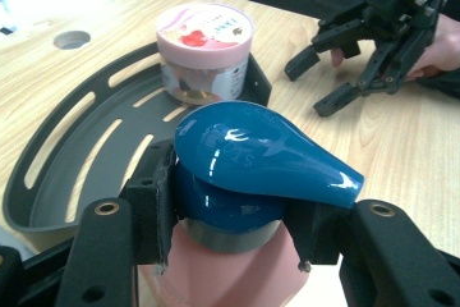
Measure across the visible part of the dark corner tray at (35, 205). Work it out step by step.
Real size ≈ 8.3 cm
Edge pixels: (55, 108), (125, 174)
Apparent size = √((125 - 55)² + (174 - 108)²) = 96 px
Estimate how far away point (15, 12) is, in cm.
152.5
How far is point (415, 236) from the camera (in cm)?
6.2
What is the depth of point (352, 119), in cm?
29.7
